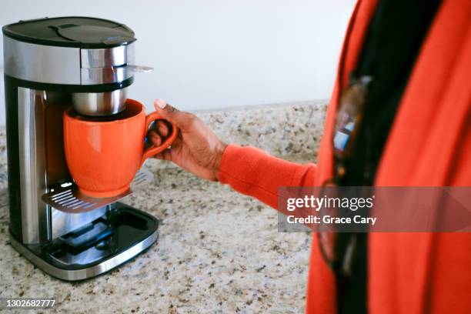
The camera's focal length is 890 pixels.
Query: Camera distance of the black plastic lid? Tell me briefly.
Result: 39.0 in or so.
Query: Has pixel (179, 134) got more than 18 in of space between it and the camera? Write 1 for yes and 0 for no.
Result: 1
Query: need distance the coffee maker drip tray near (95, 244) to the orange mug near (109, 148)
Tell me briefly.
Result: Around 6.6 in.
